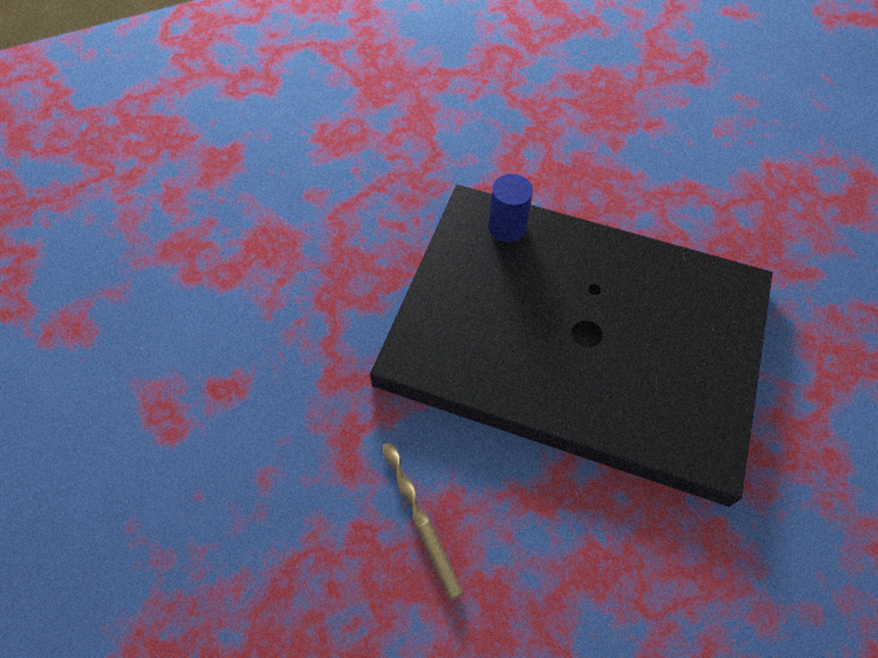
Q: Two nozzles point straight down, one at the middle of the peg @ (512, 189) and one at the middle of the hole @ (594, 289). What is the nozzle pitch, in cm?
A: Around 4.8 cm.
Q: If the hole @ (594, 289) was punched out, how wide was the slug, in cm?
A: Around 0.5 cm.
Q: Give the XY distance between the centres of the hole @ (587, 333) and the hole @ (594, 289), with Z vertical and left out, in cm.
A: Around 2.2 cm.
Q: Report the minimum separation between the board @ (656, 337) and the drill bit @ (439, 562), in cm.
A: Around 2.0 cm.
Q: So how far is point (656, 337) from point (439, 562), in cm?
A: Around 12.3 cm.
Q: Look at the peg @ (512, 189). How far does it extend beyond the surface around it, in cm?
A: Around 2.5 cm.
